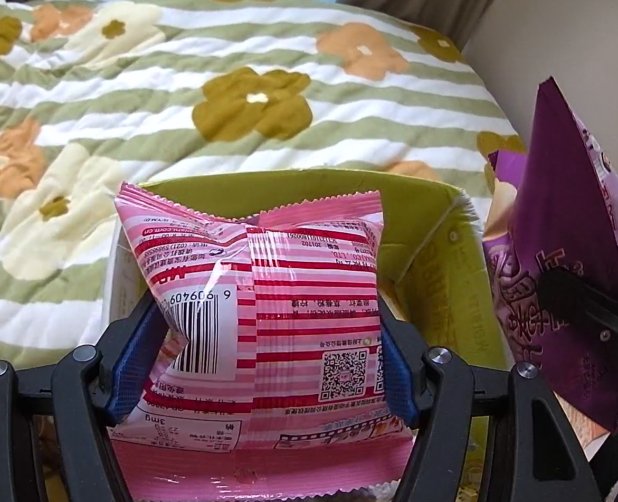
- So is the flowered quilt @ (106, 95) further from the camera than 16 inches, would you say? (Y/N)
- Y
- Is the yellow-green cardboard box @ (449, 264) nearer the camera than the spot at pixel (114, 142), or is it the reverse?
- the yellow-green cardboard box @ (449, 264)
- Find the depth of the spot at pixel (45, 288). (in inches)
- about 15.5 inches
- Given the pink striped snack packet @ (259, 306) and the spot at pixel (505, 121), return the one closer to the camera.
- the pink striped snack packet @ (259, 306)
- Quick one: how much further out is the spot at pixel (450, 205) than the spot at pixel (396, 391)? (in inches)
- about 7.0 inches
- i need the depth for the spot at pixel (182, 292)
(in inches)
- about 3.3 inches
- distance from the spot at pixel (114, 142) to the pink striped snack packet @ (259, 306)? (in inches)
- about 24.6 inches
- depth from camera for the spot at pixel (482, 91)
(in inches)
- about 35.8 inches
